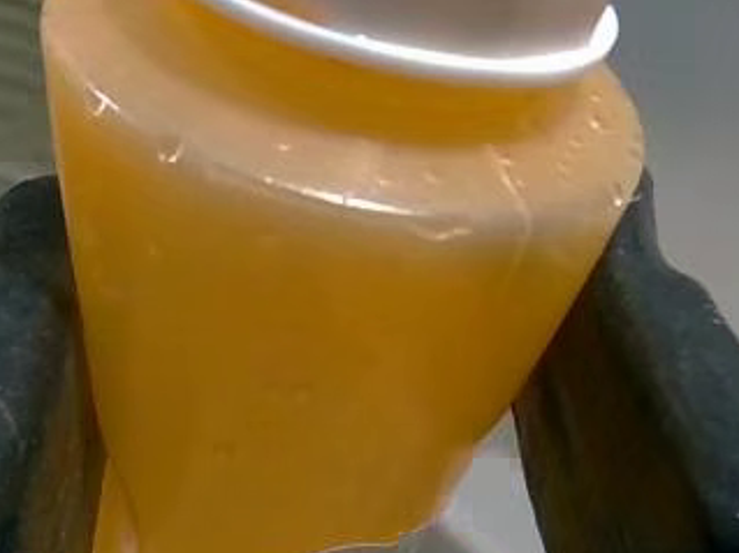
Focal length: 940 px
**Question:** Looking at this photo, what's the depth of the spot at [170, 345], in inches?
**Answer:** The depth of the spot at [170, 345] is 2.6 inches.

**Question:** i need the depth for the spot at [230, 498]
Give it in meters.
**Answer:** The spot at [230, 498] has a depth from the camera of 0.083 meters.

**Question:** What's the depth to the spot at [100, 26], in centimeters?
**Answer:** The spot at [100, 26] lies at roughly 6.1 centimeters from the camera.

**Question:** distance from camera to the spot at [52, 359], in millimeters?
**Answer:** The spot at [52, 359] has a depth from the camera of 61 millimeters.

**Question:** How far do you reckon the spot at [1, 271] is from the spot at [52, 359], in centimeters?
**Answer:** Going straight from the spot at [1, 271] to the spot at [52, 359] covers 1.1 centimeters.

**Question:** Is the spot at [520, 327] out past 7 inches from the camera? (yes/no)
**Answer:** no

